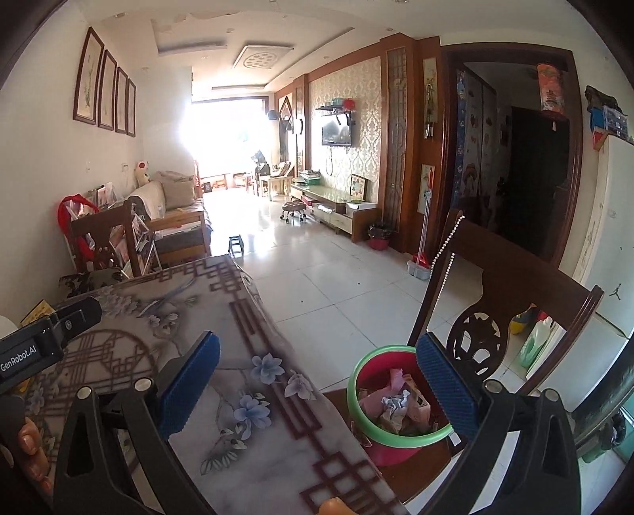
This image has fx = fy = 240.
Question: Are the camera and the spot at column 354, row 363 less than 2 m apart? Write 1 for yes and 0 for no.
Answer: 1

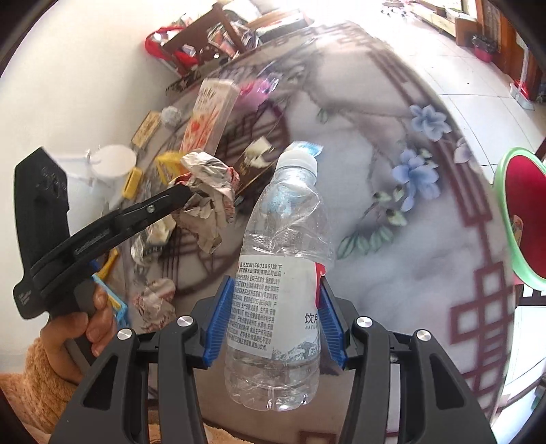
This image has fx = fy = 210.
Question: Are the camera and the spot at column 106, row 267 less than 1 m apart? Write 1 for yes and 0 for no.
Answer: 1

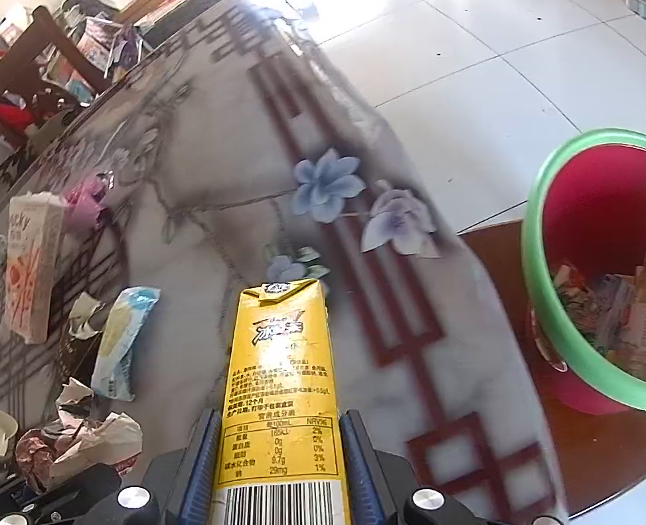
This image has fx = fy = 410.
Question: Are the camera and the spot at column 218, row 480 less than 0.05 m apart? Write 1 for yes and 0 for no.
Answer: 0

